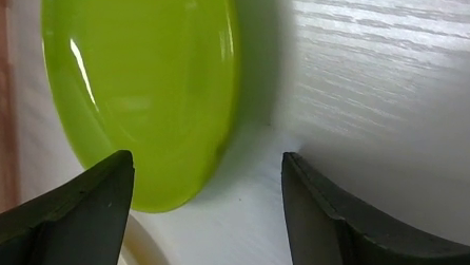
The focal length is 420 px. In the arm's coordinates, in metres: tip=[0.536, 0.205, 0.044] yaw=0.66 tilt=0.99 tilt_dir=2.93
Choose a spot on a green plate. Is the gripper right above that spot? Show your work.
Green plate: at (139, 15)
Where the gripper would land: (226, 155)
Offset right in the picture ≈ -0.059 m
Offset up in the picture ≈ 0.053 m
Picture right, in the arm's axes = (cos(yaw), sin(yaw)) = (cos(0.66), sin(0.66)) = (0.790, 0.613)
Picture up, in the arm's axes = (-sin(yaw), cos(yaw)) = (-0.613, 0.790)
Move = offset right × picture right + offset up × picture up = -0.059 × (0.790, 0.613) + 0.053 × (-0.613, 0.790) = (-0.079, 0.006) m
Target = tip + move = (0.536, 0.205) + (-0.079, 0.006) = (0.457, 0.211) m
Distance to move = √((-0.079)² + 0.006²) = 0.079 m
Lined up (within 0.02 m)? 0.079 ≥ 0.02, so no
